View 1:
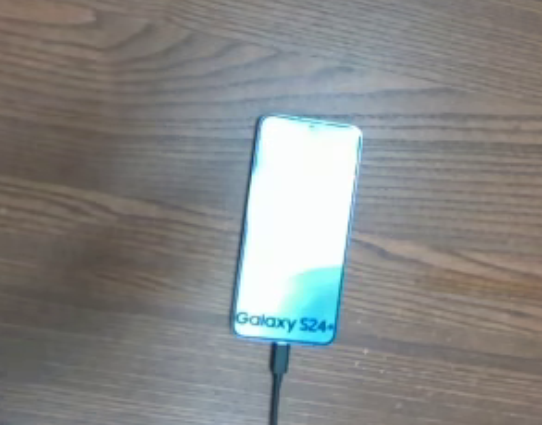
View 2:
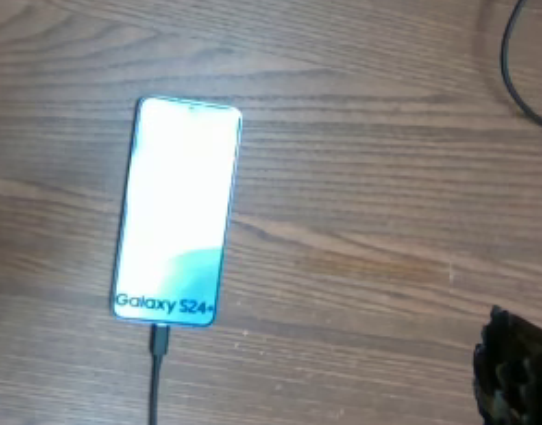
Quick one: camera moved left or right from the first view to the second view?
right
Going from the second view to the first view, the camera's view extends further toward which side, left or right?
left
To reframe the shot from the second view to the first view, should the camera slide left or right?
left
